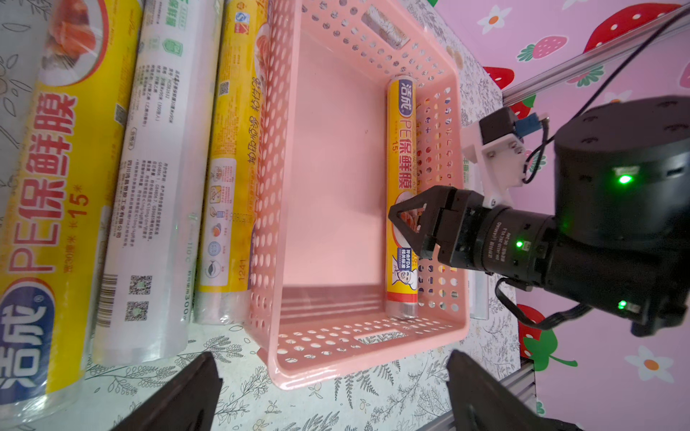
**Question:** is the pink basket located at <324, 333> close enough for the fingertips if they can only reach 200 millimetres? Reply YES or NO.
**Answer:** YES

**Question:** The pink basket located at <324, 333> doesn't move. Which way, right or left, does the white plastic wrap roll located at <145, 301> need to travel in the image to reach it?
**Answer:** right

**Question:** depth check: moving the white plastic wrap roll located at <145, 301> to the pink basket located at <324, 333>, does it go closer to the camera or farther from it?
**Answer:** farther

